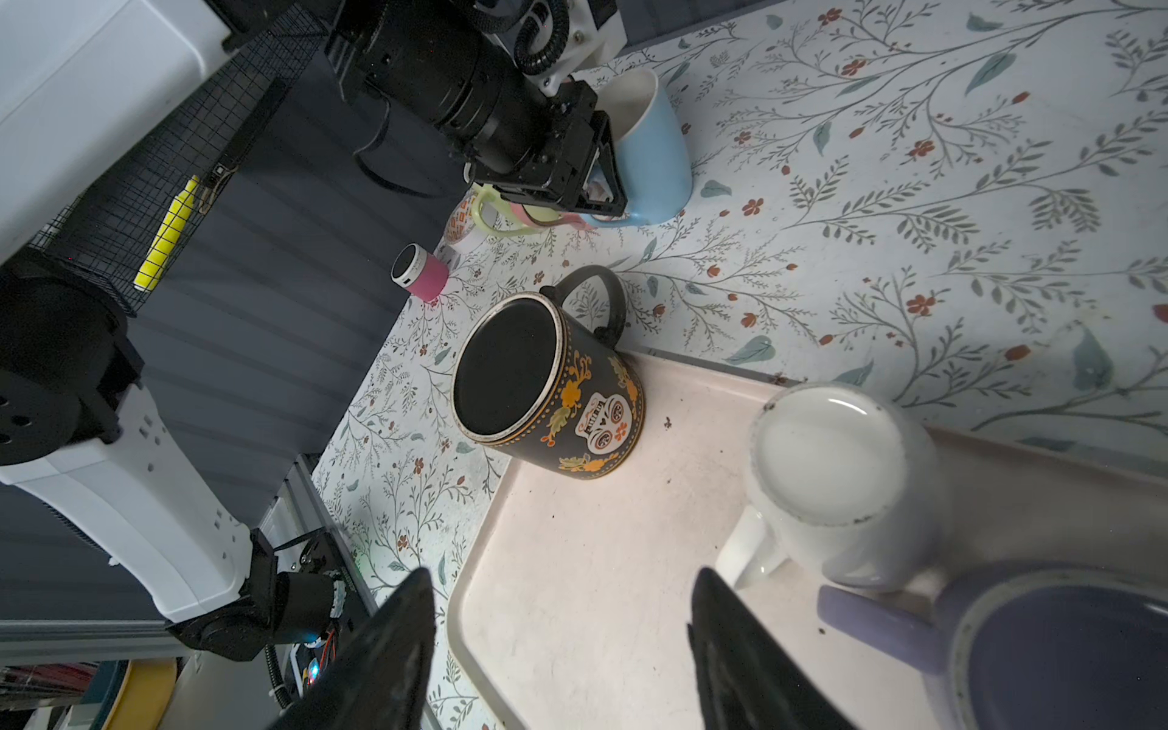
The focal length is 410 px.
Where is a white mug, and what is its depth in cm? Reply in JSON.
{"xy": [845, 510], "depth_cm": 14.2}
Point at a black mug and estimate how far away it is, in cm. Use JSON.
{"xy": [545, 393], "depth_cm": 24.0}
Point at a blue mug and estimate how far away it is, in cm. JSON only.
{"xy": [646, 132], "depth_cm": 31.4}
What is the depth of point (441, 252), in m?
0.668
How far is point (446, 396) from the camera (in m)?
0.500
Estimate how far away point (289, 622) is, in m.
0.407
